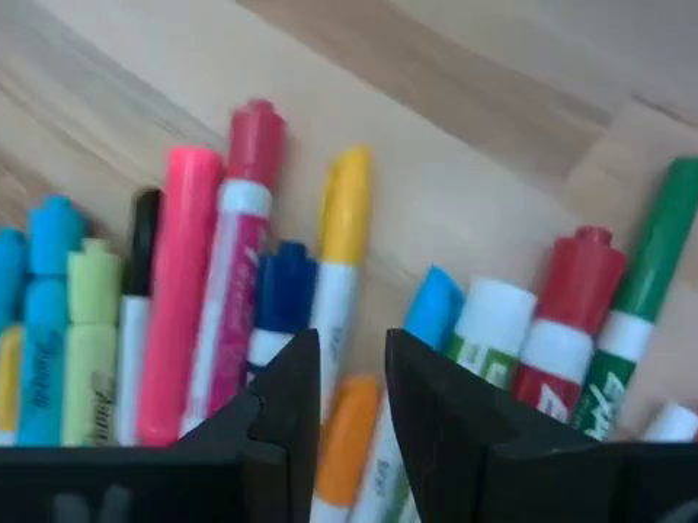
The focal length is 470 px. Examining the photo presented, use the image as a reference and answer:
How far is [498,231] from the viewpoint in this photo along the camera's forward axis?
15.1cm

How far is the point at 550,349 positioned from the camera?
0.129 metres

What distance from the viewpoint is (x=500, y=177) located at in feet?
0.500

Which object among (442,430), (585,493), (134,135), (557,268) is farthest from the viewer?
(134,135)

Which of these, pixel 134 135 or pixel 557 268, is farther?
pixel 134 135

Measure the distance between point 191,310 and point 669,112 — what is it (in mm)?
157

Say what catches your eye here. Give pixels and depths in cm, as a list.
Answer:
- orange-capped marker (345, 419): 14.2 cm

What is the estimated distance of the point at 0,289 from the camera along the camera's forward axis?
15.8cm

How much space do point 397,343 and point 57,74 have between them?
0.591 ft

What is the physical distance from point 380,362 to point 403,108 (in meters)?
0.084

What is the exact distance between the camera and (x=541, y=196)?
0.493 ft

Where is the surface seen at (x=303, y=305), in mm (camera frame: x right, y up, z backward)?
(-14, -14, -145)

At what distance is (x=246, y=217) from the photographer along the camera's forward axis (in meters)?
0.145

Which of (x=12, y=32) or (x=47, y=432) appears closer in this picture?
(x=47, y=432)

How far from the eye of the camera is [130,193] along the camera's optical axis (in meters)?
0.171

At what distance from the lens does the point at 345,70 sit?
0.164 m

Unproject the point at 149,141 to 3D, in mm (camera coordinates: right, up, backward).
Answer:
(-76, 45, -173)

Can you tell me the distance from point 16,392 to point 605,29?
229 millimetres
